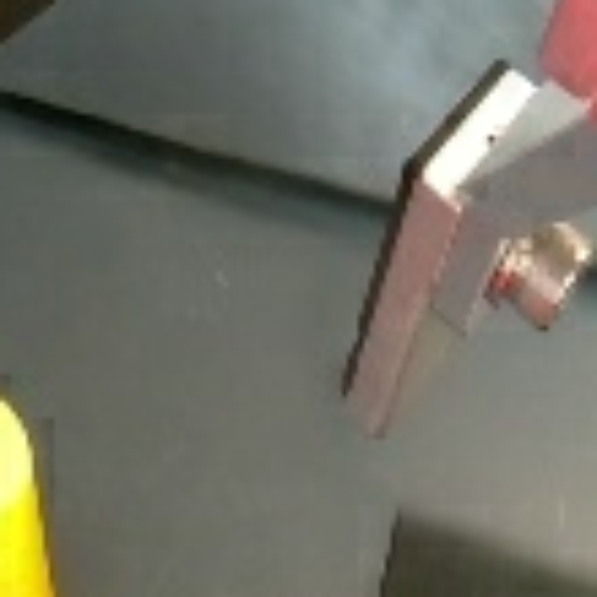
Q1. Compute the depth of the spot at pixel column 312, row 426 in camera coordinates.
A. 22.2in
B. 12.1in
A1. B.

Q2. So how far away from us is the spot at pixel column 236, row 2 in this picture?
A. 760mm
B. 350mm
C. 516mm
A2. B.

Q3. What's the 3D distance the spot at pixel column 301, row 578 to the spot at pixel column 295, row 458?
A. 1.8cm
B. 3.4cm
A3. B.

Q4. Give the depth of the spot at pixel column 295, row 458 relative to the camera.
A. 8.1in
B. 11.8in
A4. B.

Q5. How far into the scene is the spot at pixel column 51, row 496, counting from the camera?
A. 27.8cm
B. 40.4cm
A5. A.

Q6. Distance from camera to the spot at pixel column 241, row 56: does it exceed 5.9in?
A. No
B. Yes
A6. B.

